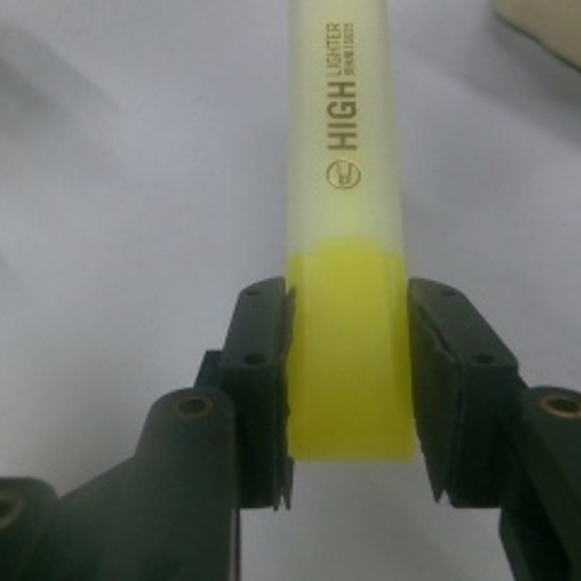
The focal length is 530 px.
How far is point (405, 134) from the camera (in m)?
0.187
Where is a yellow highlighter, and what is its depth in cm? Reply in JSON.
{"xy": [347, 228], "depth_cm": 8.9}
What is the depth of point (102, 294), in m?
0.184
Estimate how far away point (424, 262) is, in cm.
16.7
